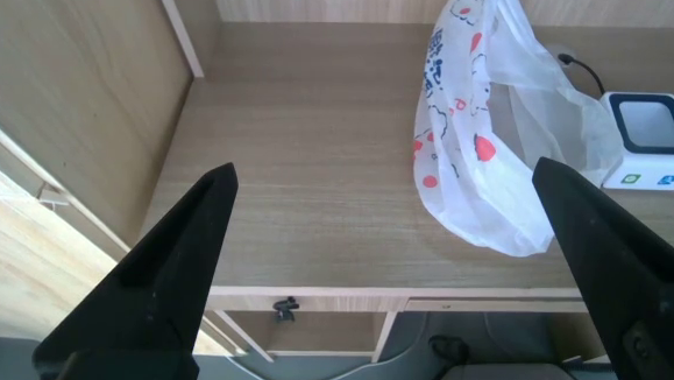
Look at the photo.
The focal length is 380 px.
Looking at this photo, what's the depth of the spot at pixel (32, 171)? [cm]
33.7 centimetres
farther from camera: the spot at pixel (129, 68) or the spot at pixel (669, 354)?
The spot at pixel (129, 68)
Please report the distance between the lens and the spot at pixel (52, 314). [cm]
74.1 centimetres
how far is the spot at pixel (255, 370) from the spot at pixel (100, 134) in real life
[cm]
82.4 centimetres
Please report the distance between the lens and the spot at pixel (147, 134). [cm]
49.4 centimetres
